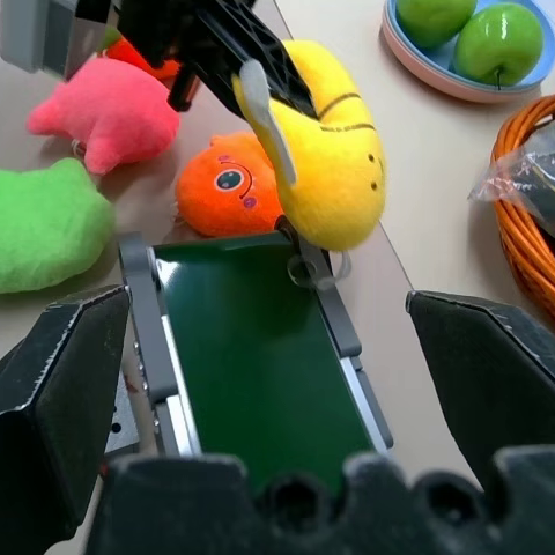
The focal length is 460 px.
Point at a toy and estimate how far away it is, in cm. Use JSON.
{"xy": [19, 231], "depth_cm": 24.8}
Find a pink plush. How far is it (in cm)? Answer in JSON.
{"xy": [113, 109], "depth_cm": 30.2}
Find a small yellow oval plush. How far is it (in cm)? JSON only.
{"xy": [327, 158], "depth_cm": 19.1}
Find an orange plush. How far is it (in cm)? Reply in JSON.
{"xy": [227, 187], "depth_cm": 29.6}
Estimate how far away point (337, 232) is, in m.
0.21
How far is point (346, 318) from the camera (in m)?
0.24
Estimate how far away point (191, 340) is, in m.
0.22
